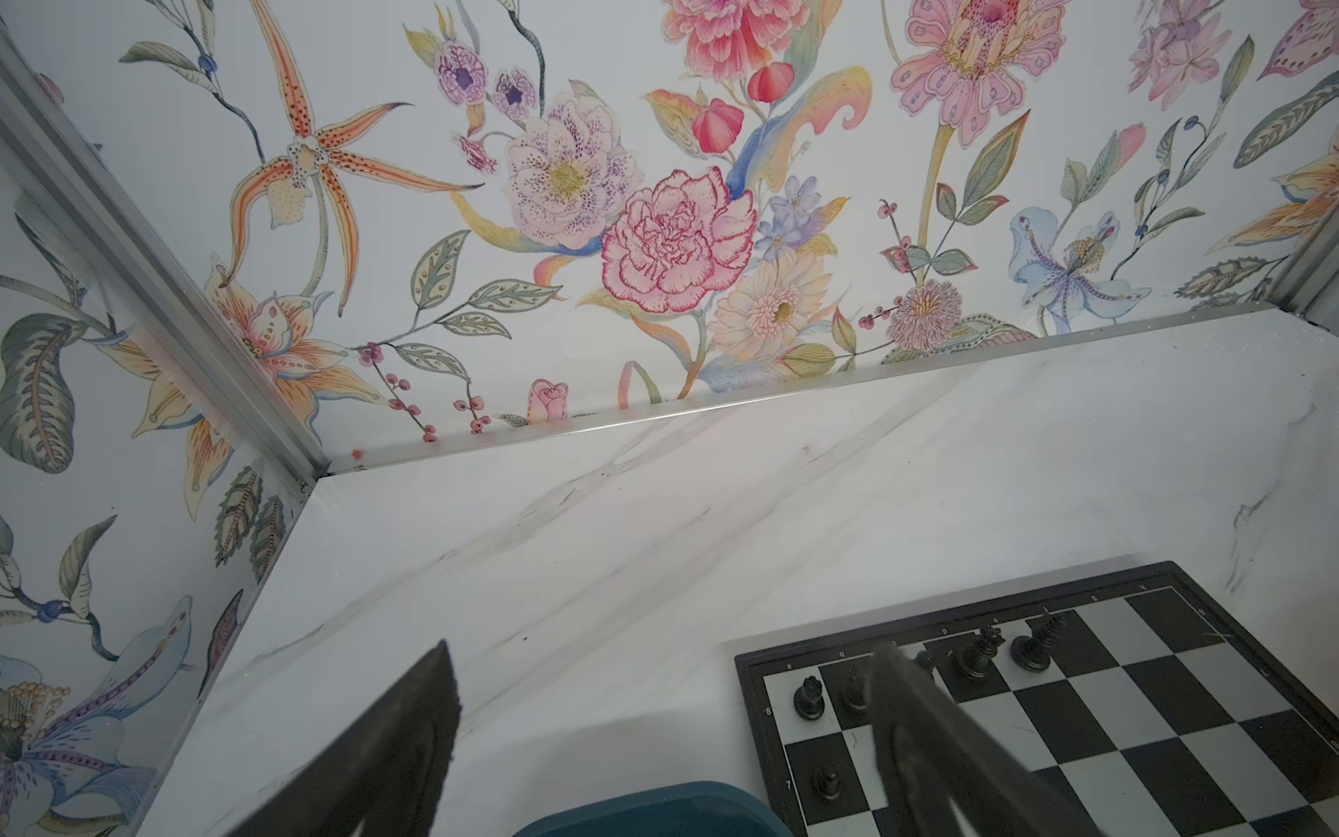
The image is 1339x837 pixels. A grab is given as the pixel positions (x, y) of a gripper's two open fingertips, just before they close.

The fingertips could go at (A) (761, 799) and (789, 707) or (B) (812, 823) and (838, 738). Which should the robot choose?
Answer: B

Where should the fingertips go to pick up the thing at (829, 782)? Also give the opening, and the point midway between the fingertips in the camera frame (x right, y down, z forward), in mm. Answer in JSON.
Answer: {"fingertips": [[819, 810], [833, 749]], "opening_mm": 29, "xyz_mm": [91, 193, 260]}

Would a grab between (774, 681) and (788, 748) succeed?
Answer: No

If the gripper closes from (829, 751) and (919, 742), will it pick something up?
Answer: No

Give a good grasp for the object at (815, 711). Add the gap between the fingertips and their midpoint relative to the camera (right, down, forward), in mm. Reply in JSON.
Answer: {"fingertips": [[801, 671], [820, 734]], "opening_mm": 33, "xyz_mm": [90, 167, 285]}

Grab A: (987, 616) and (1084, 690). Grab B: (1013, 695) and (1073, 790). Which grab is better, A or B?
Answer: A

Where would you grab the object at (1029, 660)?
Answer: [[986, 621], [1087, 673]]

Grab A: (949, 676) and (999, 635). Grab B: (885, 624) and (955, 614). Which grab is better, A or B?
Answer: A

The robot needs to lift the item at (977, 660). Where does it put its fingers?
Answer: [[934, 640], [1023, 680]]

